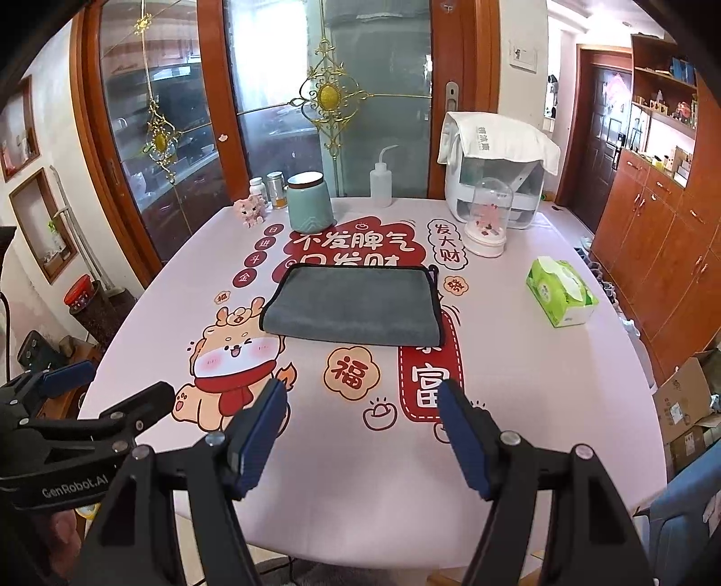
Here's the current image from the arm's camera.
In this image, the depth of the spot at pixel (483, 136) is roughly 493 millimeters.
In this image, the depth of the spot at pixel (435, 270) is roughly 541 millimeters.
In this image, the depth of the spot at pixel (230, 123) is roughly 651 millimeters.
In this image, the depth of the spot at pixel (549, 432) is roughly 295 millimeters.
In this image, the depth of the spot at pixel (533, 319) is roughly 439 millimeters.
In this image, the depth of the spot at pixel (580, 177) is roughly 2207 millimeters.
